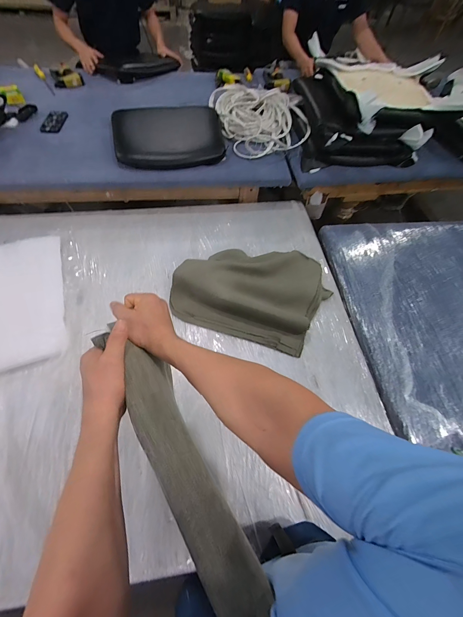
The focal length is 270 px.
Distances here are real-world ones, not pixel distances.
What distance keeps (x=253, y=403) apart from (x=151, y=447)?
0.14 meters

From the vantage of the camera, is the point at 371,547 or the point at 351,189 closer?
the point at 371,547

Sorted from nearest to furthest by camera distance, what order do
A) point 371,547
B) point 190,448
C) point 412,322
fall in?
point 371,547, point 190,448, point 412,322

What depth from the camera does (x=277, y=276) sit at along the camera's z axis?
90.8 cm

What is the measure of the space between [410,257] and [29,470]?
142.4 cm

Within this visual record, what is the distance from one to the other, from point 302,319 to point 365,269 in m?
0.36

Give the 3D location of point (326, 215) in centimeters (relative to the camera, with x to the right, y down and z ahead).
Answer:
(46.5, -45.4, 130.6)

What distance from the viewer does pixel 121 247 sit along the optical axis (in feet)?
3.40

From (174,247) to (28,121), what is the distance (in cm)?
90.1

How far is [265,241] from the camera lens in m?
1.10

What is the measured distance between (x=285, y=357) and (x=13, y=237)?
3.682 feet

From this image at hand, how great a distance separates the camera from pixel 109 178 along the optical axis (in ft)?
3.62

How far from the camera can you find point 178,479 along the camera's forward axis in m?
0.31

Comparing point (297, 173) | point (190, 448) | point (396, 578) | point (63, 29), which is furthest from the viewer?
point (63, 29)

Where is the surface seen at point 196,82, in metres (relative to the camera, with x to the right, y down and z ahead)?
(-0.197, -1.270, 1.508)

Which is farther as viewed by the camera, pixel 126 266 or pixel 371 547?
pixel 126 266

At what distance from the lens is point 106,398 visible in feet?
1.15

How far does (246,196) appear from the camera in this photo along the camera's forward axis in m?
1.18

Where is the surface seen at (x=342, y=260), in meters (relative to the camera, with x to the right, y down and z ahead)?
(0.436, -0.188, 1.049)

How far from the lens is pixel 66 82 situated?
1.34 meters

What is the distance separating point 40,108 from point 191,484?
167.1 cm

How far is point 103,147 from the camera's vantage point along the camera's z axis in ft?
3.69

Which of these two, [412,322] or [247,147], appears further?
[247,147]
